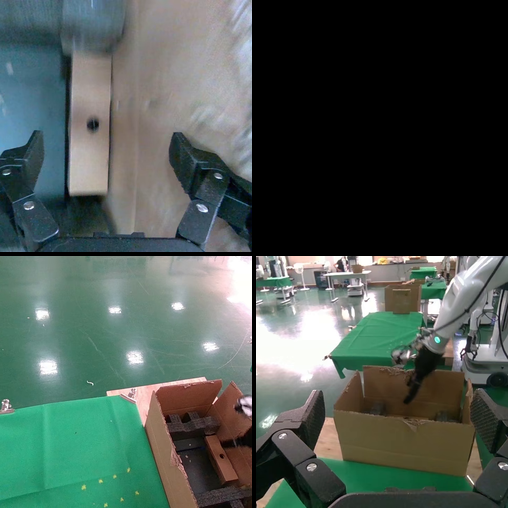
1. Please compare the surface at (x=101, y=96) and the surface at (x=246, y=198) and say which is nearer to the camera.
The surface at (x=246, y=198).
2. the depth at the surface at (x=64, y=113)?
315 mm.
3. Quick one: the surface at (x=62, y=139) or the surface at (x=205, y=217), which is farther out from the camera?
The surface at (x=62, y=139).
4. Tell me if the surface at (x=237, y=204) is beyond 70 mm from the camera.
Yes.
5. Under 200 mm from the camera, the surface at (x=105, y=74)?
No.
